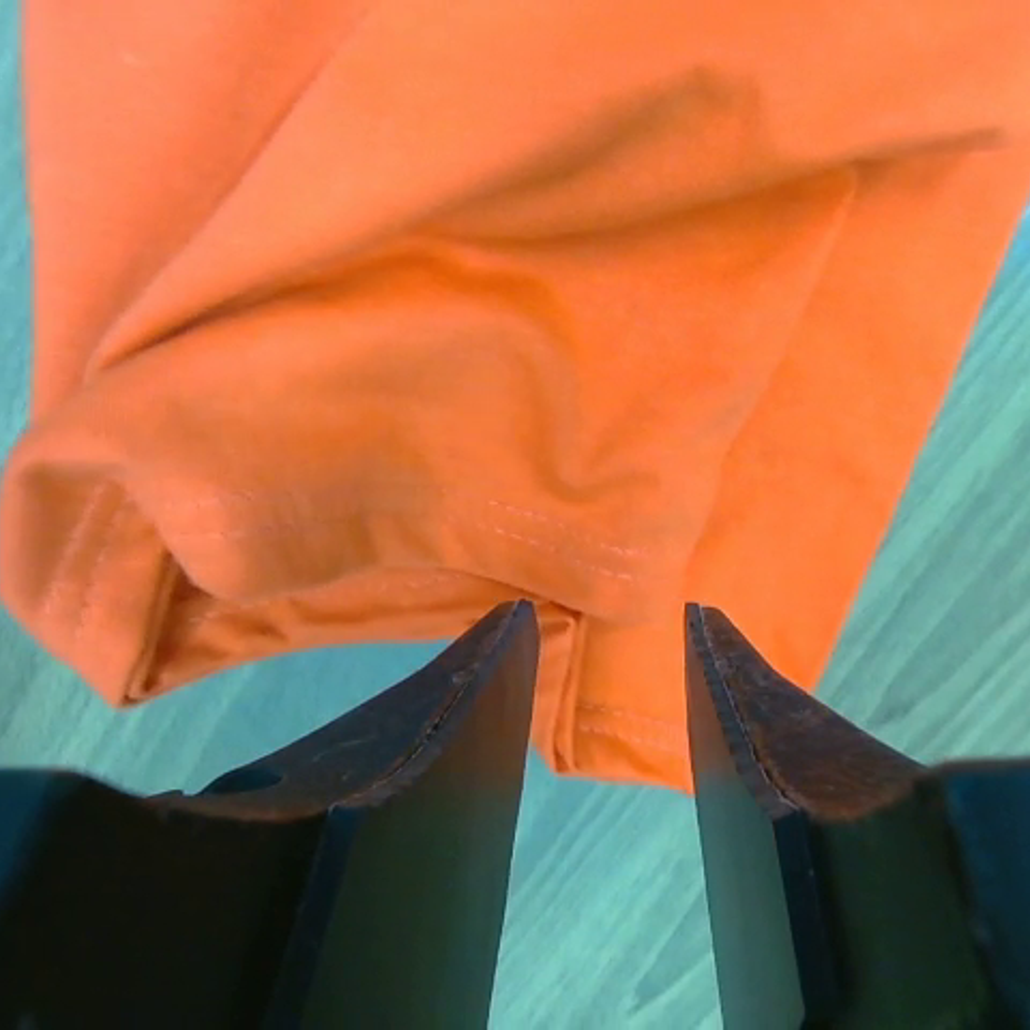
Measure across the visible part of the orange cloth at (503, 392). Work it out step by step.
Real span ≈ 19.1 cm
Edge pixels: (35, 392), (943, 392)
Span in the image = 943 − 35 = 908 px
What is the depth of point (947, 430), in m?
0.206
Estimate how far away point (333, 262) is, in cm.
14.3
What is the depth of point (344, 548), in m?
0.157
